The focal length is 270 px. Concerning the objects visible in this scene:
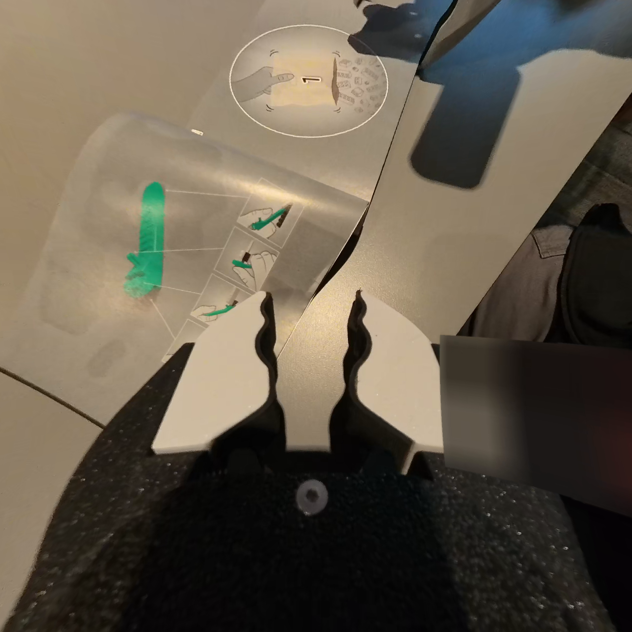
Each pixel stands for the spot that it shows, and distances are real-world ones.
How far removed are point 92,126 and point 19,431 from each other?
0.19m

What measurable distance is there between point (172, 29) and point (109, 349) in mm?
244

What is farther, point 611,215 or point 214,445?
point 611,215

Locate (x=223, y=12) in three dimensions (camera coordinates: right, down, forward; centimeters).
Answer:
(-7.2, -23.8, 20.8)

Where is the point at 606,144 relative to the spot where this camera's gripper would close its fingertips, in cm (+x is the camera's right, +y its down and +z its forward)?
(121.3, -70.4, 96.3)

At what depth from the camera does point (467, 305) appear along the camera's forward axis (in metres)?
0.15

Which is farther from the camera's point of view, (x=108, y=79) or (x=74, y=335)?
(x=108, y=79)

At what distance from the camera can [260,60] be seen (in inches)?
7.60

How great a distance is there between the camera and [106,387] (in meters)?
0.14

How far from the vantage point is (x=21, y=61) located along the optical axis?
191 millimetres

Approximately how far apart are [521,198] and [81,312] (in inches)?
10.59

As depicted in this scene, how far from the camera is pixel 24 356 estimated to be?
13.9 cm

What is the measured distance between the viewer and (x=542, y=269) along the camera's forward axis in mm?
316

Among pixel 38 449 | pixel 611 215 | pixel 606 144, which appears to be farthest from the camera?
pixel 606 144

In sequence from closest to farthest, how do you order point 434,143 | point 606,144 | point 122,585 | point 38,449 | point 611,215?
point 122,585, point 38,449, point 434,143, point 611,215, point 606,144

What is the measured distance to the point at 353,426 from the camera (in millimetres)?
75

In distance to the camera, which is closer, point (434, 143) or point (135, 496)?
point (135, 496)

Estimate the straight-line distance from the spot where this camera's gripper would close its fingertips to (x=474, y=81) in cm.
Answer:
20.4

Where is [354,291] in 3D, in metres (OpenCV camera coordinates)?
(0.022, -0.014, 0.152)

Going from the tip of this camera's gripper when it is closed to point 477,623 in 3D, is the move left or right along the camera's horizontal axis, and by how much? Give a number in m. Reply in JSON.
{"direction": "right", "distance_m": 0.023}

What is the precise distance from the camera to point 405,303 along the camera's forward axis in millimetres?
151

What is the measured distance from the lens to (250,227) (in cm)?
13.4

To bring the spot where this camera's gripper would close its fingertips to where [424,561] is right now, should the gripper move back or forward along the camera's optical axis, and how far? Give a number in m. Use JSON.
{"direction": "back", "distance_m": 0.101}

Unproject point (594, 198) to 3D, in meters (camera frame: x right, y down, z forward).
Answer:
(1.097, -0.460, 1.043)

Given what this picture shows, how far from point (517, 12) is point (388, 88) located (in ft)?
0.46

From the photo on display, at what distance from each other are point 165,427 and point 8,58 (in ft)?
1.02

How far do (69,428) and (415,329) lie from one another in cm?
17.0
